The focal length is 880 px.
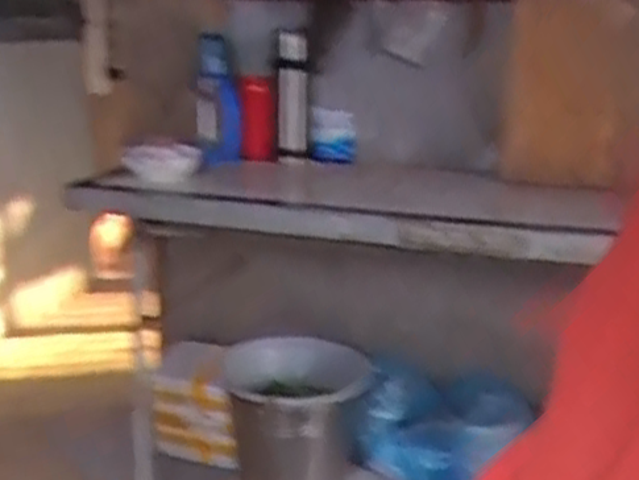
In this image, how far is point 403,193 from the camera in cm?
177.2

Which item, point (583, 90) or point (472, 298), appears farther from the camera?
point (472, 298)

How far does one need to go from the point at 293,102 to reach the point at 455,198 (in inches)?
15.57

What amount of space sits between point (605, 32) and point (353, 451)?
100.6 cm

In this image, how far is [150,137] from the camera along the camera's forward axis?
173.1 cm

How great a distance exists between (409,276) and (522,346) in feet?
1.060

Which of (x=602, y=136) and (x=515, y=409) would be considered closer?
(x=602, y=136)

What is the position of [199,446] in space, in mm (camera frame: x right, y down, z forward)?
(-307, 528, 2251)

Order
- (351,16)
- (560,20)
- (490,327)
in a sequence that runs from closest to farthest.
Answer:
(560,20) → (351,16) → (490,327)

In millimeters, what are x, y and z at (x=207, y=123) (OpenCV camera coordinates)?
(-229, -239, 1801)

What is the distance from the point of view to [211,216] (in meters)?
1.731

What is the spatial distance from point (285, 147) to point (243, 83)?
193 millimetres

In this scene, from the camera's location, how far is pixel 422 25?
5.499 ft

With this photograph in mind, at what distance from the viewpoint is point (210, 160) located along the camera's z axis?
1.835m

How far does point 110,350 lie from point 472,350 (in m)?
1.334

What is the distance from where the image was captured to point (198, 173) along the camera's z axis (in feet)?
5.994

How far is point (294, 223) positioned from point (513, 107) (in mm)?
475

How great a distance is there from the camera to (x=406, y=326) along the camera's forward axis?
1994 millimetres

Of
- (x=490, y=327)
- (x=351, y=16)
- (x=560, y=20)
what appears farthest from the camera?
(x=490, y=327)

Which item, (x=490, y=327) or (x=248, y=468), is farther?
(x=490, y=327)

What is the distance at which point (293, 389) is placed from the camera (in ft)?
6.182

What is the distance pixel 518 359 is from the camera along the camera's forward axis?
2064 mm

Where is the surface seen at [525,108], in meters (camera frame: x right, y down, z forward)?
(0.391, -0.249, 1.685)
